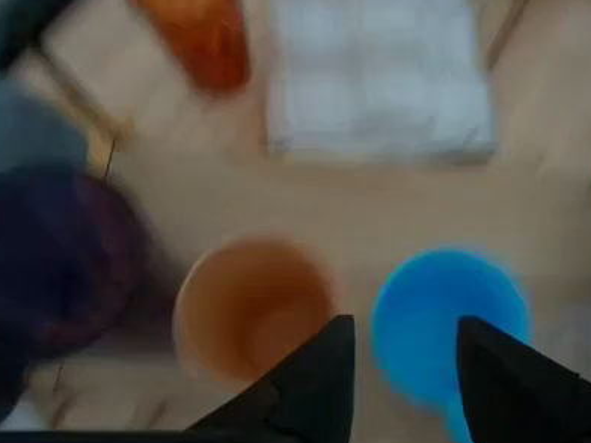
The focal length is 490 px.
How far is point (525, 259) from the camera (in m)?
0.38
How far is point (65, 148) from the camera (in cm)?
28.7
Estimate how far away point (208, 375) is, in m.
0.22
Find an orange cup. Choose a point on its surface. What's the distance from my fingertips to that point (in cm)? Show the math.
Where the fingertips would meet: pixel (414, 345), depth ≈ 11.0 cm
Orange cup: pixel (254, 302), depth ≈ 28.2 cm
Forward = object depth − fingertip depth = 28.2 − 11.0 = 17.2 cm
Right of the fingertips ≈ -7.7 cm
Down from the fingertips ≈ 0.5 cm
Distance = √(forward² + right² + down²) = √(17.2² + (-7.7)² + 0.5²) = 18.9 cm
